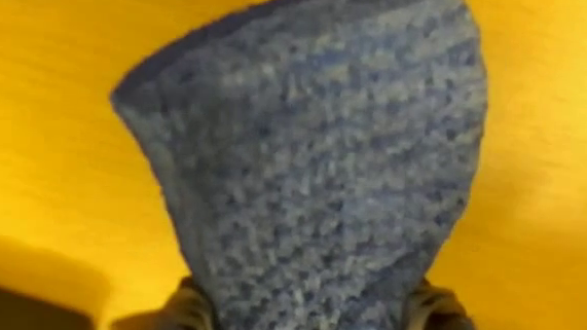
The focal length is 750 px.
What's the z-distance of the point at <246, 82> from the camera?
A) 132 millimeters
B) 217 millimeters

A

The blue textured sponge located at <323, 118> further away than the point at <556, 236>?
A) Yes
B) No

B

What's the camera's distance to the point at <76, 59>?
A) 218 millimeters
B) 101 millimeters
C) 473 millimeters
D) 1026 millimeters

A

